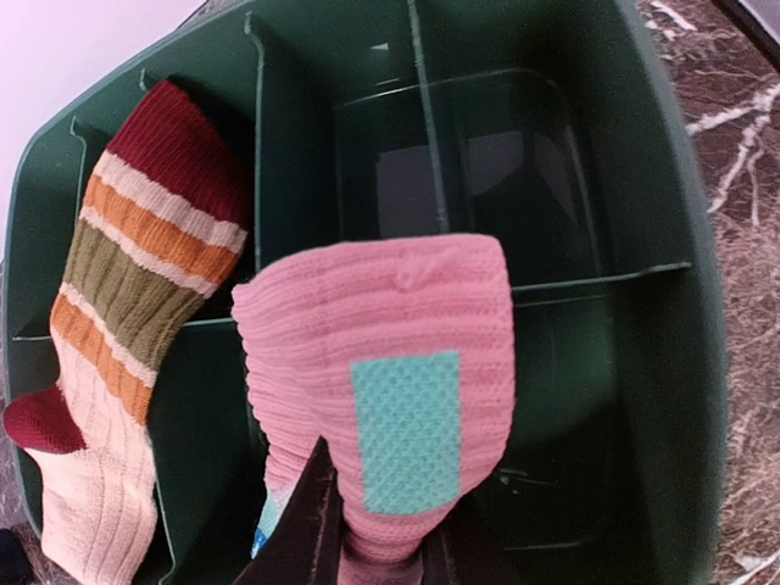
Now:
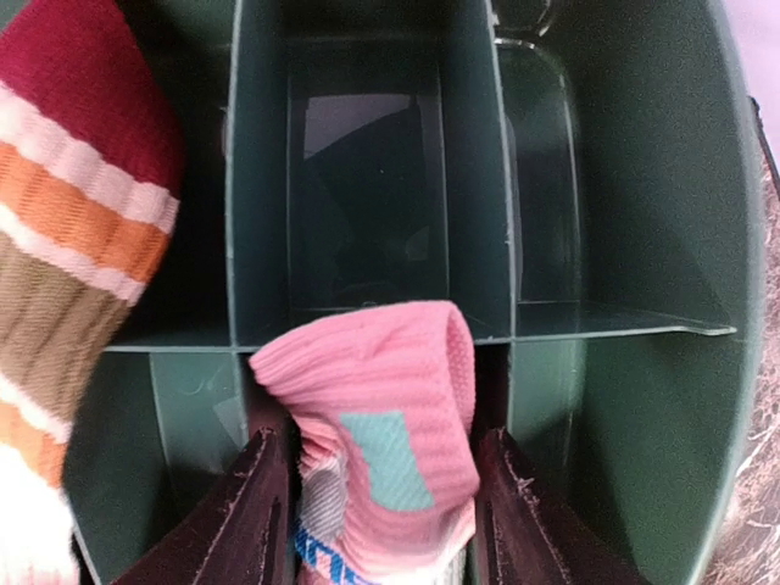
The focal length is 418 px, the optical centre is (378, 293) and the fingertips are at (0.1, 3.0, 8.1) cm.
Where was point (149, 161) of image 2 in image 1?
[225, 206]
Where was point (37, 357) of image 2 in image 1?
[140, 329]
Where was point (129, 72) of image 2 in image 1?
[209, 149]
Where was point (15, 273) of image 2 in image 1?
[132, 279]
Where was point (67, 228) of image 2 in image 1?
[167, 250]
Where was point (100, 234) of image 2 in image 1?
[189, 254]
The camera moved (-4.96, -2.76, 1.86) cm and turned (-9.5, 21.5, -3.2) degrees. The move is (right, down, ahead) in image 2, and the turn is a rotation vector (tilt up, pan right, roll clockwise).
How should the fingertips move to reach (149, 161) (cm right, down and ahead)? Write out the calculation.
In image 1: (225, 206)
Lens distortion: too large to triangulate
Depth ≈ 10.2 cm
Right of the camera ≈ -6.5 cm
Down from the camera ≈ -3.7 cm
Offset = (right, down, depth) - fingertips = (-6.5, -3.7, 10.2) - (0.1, 3.0, 8.1) = (-6.6, -6.7, 2.1) cm
Is that point where the fingertips would close? no
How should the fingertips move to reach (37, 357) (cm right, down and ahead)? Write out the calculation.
In image 1: (140, 329)
Lens distortion: too large to triangulate
Depth ≈ 7.5 cm
Right of the camera ≈ -8.1 cm
Down from the camera ≈ 1.5 cm
Offset = (right, down, depth) - fingertips = (-8.1, 1.5, 7.5) - (0.1, 3.0, 8.1) = (-8.2, -1.5, -0.6) cm
Is that point where the fingertips would close? no
